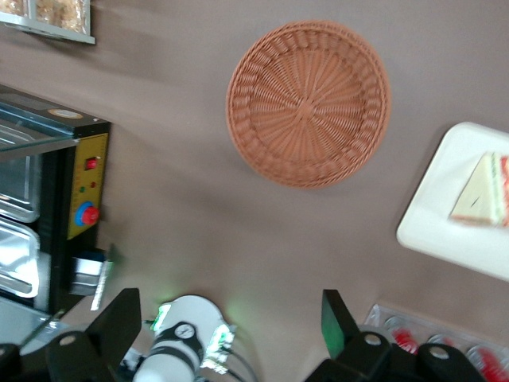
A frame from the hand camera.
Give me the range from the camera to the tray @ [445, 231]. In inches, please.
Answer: 25.1in
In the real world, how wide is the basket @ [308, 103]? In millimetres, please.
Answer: 292mm
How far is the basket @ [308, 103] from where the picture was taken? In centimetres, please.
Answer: 59.2cm
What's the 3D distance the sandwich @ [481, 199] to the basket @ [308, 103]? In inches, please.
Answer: 14.2in
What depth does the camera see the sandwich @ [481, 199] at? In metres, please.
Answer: 0.556m
